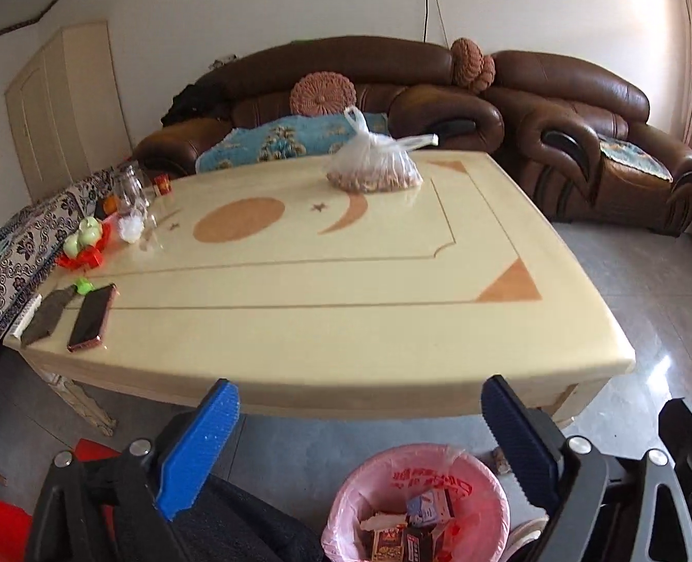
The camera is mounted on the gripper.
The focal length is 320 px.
sensor-to-brown leather sofa at pixel (362, 80) distance	1.578 metres
the cream table at pixel (336, 334) camera depth	0.370 metres
depth at the phone at pixel (92, 316)	0.425 metres
